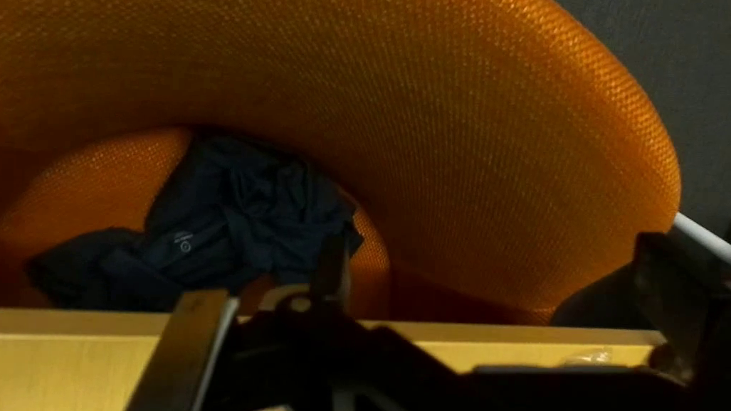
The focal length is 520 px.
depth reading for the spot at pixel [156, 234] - 563mm
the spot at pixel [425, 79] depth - 335mm
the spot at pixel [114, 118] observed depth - 476mm
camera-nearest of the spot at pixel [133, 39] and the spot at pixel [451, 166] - the spot at pixel [133, 39]
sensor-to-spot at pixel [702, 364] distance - 87mm
